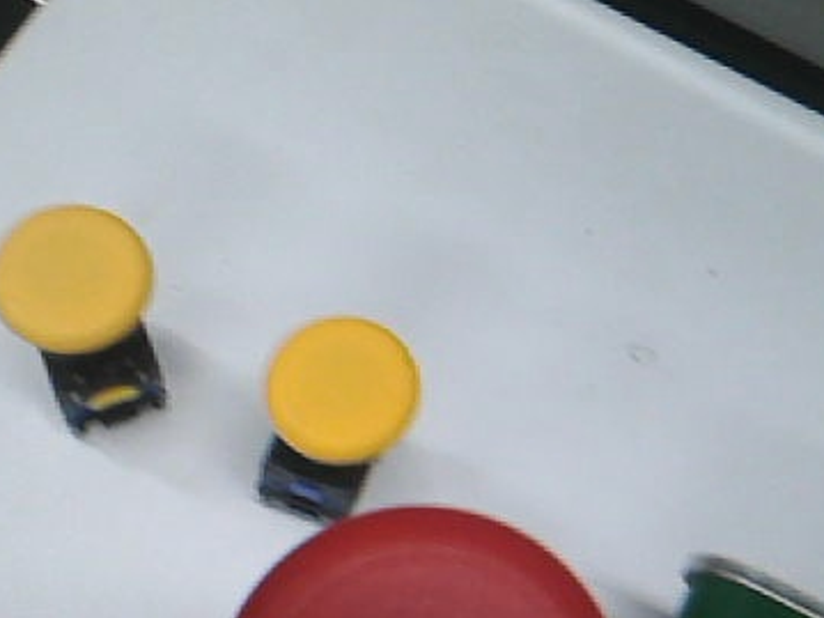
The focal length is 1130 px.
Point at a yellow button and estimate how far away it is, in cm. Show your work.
Location: (72, 272)
Endpoints: (72, 205), (72, 352)
Apparent span = 352 - 205 = 147 px
True span ≈ 3.6 cm
Depth = focal length × true span / apparent span = 1130 × 3.6 / 147 = 27.7 cm
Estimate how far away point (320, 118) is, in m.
0.375
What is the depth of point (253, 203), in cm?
36.2
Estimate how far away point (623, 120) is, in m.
0.393
